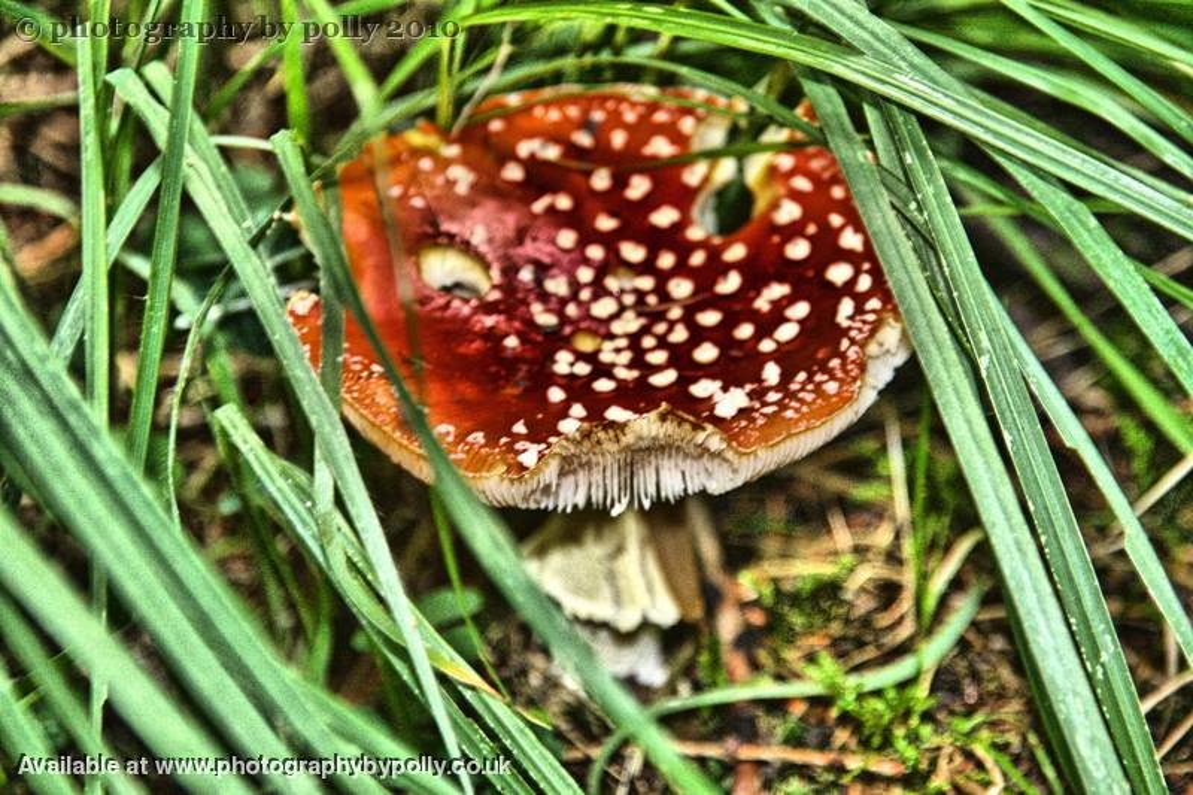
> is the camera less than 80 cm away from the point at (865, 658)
Yes
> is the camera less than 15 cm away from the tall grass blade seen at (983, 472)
No
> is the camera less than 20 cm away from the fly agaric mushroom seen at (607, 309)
No
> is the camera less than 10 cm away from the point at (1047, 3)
No
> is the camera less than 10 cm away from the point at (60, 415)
No
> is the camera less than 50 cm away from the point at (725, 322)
Yes
